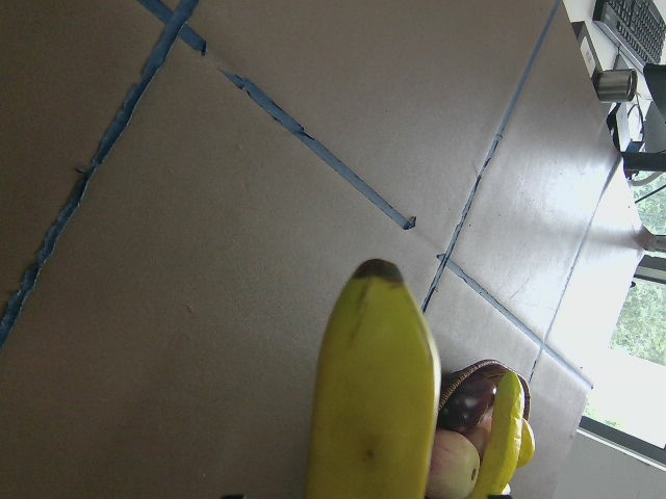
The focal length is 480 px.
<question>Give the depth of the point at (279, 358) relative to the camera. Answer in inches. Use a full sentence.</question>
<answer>The range from the camera to the point at (279, 358) is 16.9 inches.</answer>
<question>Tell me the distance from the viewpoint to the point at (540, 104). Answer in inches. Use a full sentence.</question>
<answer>The camera's distance to the point at (540, 104) comes out to 26.5 inches.</answer>
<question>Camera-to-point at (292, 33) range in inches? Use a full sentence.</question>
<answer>In this image, the depth of the point at (292, 33) is roughly 14.6 inches.</answer>
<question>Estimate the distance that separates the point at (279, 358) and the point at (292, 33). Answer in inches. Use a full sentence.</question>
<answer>A straight line from the point at (279, 358) to the point at (292, 33) would be 10.6 inches long.</answer>
